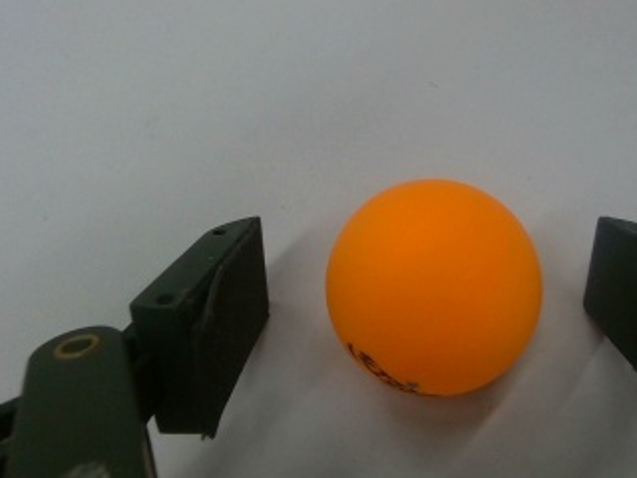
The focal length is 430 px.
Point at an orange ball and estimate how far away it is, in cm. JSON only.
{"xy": [434, 287], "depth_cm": 6.8}
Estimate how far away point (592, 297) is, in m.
0.10
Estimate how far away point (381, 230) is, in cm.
7.3
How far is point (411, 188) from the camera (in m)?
0.08
